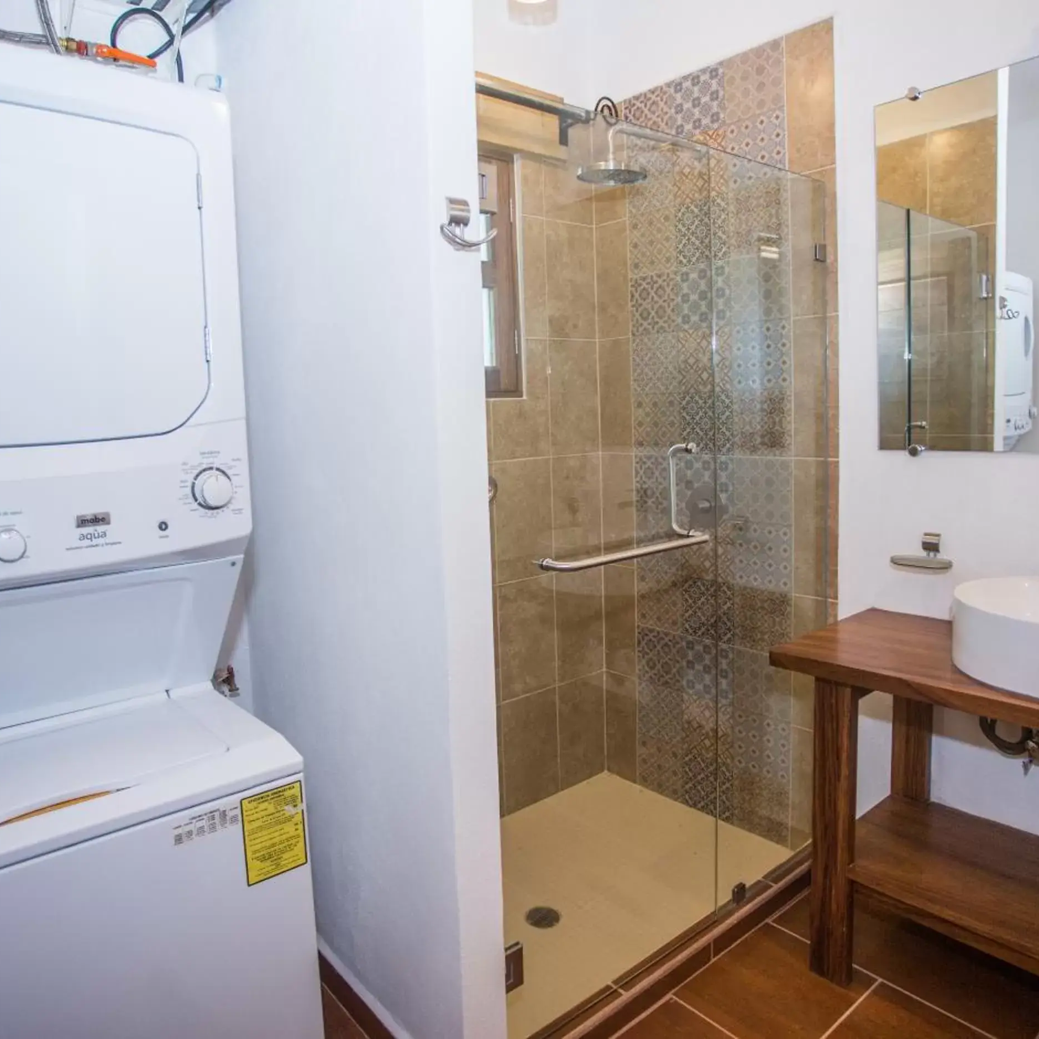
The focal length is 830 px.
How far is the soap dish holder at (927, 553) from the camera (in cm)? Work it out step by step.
Opposite edges: (889, 561), (952, 561)
True size ≈ 14.2 cm
Apparent size = 952 - 889 = 63 px
Depth = focal length · true size / apparent size = 830 · 14.2 / 63 = 187.1 cm
